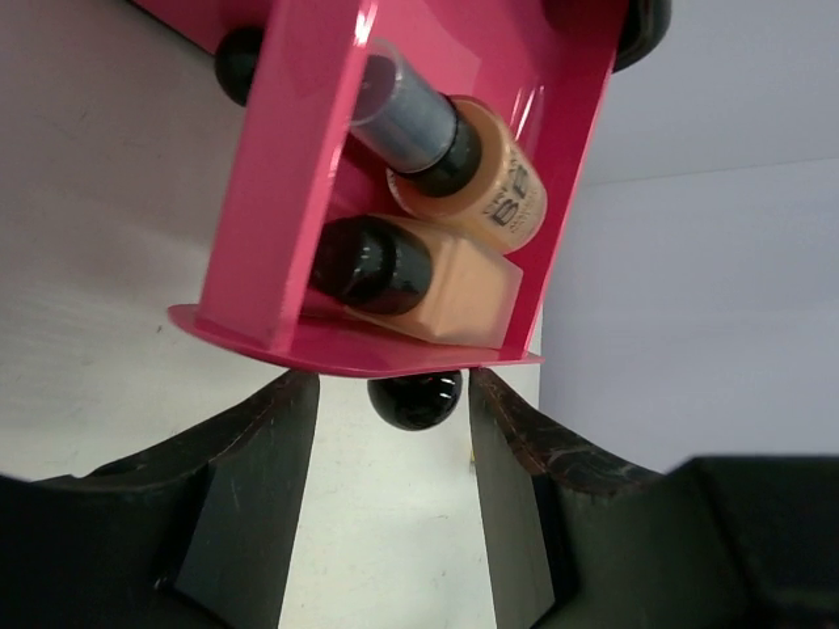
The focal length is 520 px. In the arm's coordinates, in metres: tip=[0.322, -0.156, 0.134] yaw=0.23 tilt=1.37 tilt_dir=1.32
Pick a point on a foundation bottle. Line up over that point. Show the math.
Foundation bottle: pixel (409, 275)
Where the gripper would land: (124, 383)
Offset right in the image ≈ -0.010 m, ignoring height (the point only appears right of the landing spot because of the viewpoint)
Offset up in the image ≈ 0.026 m
Image right, in the arm's axes = (cos(yaw), sin(yaw)) = (cos(0.23), sin(0.23)) = (0.974, 0.228)
Image up, in the arm's axes = (-sin(yaw), cos(yaw)) = (-0.228, 0.974)
Move = offset right × image right + offset up × image up = -0.010 × (0.974, 0.228) + 0.026 × (-0.228, 0.974) = (-0.016, 0.023) m
Goal = tip + move = (0.322, -0.156) + (-0.016, 0.023) = (0.306, -0.133) m
Length of the move = √((-0.016)² + 0.023²) = 0.028 m
Lined up before moving (within 0.02 m)? 0.028 ≥ 0.02, so no
